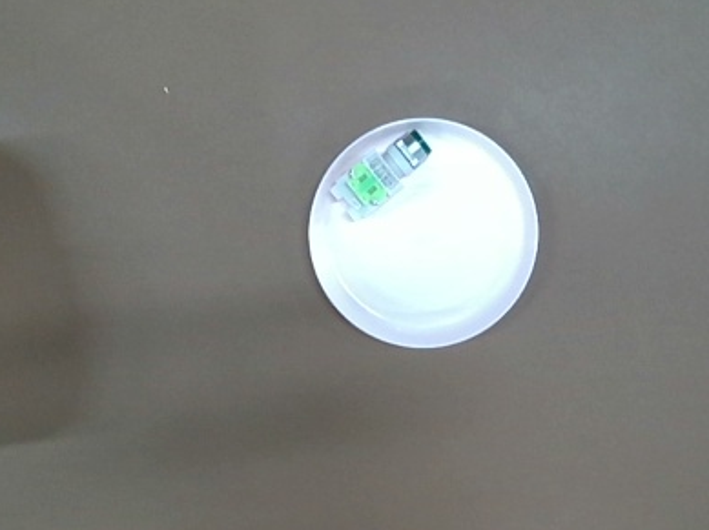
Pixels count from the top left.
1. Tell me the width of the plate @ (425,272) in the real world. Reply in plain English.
It's about 7.3 inches across.
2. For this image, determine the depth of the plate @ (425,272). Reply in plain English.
I'd estimate 23.1 inches.
